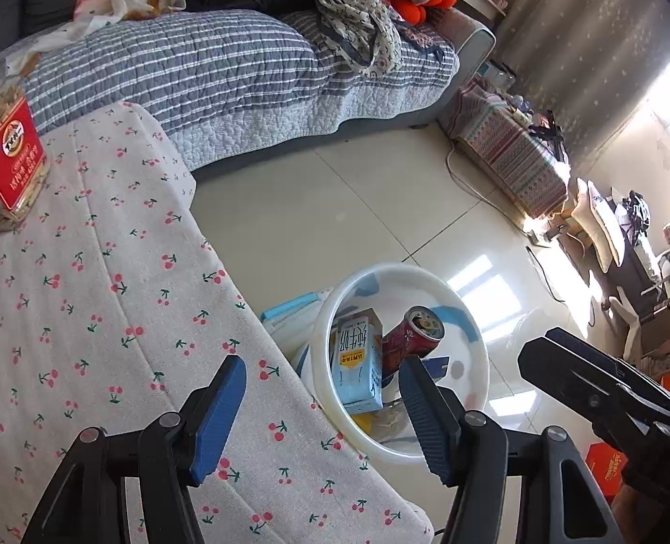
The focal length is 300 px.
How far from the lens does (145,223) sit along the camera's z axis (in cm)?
20.9

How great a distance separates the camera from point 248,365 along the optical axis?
190 millimetres

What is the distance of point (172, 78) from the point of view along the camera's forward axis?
0.297 meters

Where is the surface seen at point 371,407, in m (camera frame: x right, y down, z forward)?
(0.036, 0.129, 0.263)

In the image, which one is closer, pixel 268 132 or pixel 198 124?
pixel 198 124

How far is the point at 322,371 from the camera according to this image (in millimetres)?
204

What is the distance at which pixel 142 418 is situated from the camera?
0.141 m

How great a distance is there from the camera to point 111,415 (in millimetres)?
132

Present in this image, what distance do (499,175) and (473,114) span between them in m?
0.277

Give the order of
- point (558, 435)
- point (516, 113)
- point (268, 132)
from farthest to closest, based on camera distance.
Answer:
point (516, 113) > point (268, 132) > point (558, 435)

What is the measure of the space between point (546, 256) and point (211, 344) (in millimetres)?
1303

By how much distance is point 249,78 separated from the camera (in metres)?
0.388

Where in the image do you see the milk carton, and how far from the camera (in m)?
(356, 363), 0.286 m

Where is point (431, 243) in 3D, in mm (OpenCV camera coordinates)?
(265, -79, 784)

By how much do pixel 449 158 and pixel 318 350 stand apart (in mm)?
1094

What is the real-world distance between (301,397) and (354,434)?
0.047 metres

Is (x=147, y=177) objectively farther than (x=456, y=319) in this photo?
No

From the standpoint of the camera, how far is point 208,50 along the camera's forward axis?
31.0 cm
